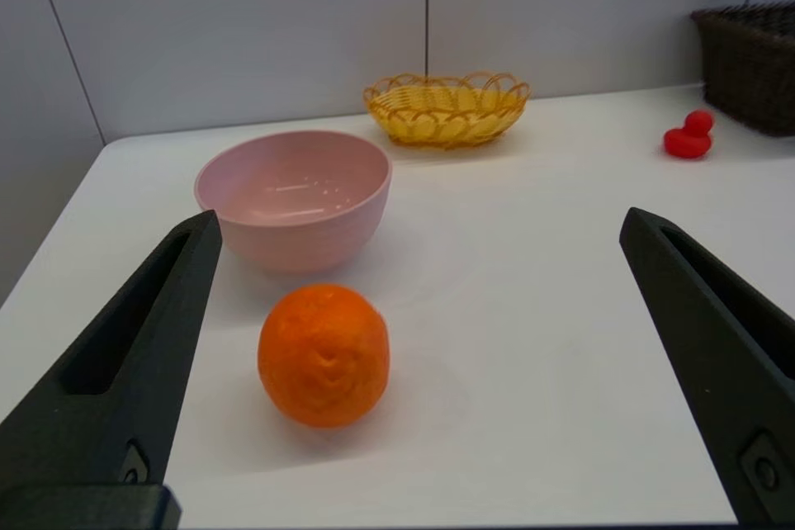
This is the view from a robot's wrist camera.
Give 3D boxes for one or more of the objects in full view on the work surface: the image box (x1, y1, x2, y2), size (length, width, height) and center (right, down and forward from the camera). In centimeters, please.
- orange fruit: [258, 284, 390, 428]; [6.8, 5.3, 7.3]; [-3.9, 6.0, 29.8] cm

